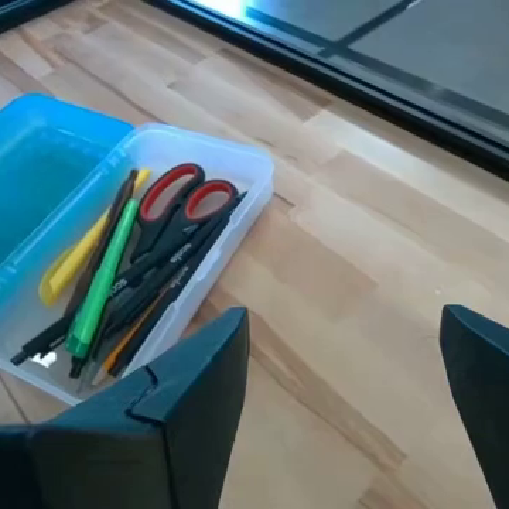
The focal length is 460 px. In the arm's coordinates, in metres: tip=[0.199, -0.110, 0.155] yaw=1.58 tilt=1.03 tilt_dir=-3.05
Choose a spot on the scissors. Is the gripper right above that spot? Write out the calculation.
Scissors: at (180, 200)
Where the gripper would land: (373, 486)
Offset right in the picture ≈ -0.135 m
Offset up in the picture ≈ 0.204 m
Picture right, in the arm's axes = (cos(yaw), sin(yaw)) = (cos(1.58), sin(1.58)) = (-0.009, 1.000)
Picture up, in the arm's axes = (-sin(yaw), cos(yaw)) = (-1.000, -0.009)
Move = offset right × picture right + offset up × picture up = -0.135 × (-0.009, 1.000) + 0.204 × (-1.000, -0.009) = (-0.203, -0.137) m
Target = tip + move = (0.199, -0.110) + (-0.203, -0.137) = (-0.004, -0.247) m
Distance to move = √((-0.203)² + (-0.137)²) = 0.245 m
Lined up (within 0.02 m)? 0.245 ≥ 0.02, so no
